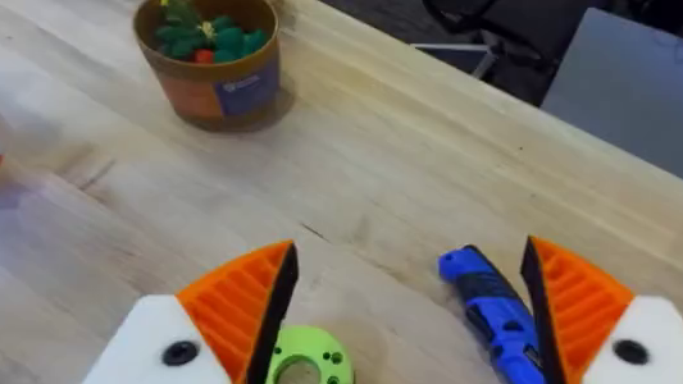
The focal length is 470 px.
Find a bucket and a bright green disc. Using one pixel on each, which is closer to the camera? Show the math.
Bucket: pixel (219, 94), depth ~ 46.9 cm
Bright green disc: pixel (305, 343), depth ~ 39.1 cm
Compare the depths: 39.1 < 46.9
Closer to the camera: bright green disc
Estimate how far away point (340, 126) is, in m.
0.550
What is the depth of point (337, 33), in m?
0.640
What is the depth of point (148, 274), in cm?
42.3
